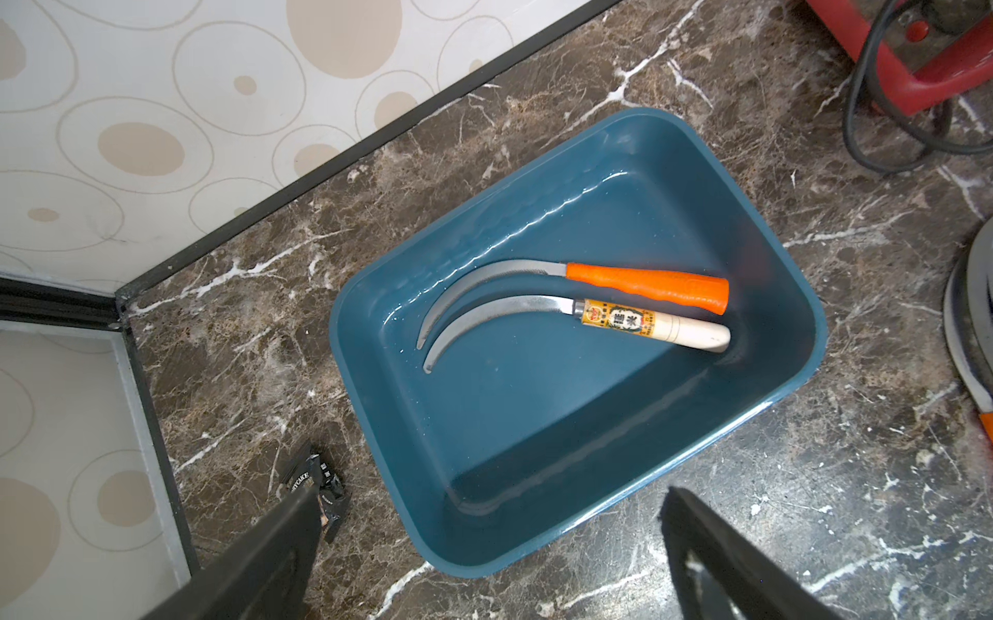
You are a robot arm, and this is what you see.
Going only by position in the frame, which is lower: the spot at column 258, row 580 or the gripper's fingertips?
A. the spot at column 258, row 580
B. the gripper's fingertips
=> A. the spot at column 258, row 580
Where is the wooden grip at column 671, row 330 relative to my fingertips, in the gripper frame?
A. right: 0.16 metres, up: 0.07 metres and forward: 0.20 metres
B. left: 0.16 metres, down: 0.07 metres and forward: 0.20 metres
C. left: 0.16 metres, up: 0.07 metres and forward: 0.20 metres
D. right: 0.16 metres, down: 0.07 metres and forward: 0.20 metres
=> D. right: 0.16 metres, down: 0.07 metres and forward: 0.20 metres
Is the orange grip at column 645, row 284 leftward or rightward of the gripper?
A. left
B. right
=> B. right
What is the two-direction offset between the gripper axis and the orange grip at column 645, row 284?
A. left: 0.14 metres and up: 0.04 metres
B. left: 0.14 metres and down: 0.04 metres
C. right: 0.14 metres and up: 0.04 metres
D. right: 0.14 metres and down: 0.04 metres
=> D. right: 0.14 metres and down: 0.04 metres
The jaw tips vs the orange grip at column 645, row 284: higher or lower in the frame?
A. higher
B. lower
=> B. lower
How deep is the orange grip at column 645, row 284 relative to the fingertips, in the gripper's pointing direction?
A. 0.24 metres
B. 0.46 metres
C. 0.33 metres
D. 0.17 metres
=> A. 0.24 metres
